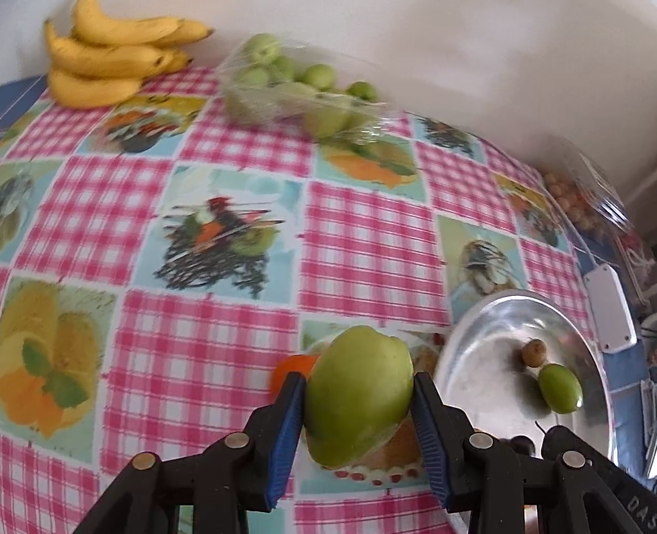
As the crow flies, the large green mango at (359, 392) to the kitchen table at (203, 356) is 12.5 cm.
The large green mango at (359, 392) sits 9.9 cm from the camera.
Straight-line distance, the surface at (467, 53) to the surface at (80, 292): 50.0 cm.
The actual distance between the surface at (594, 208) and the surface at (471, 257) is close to 25.9 cm.
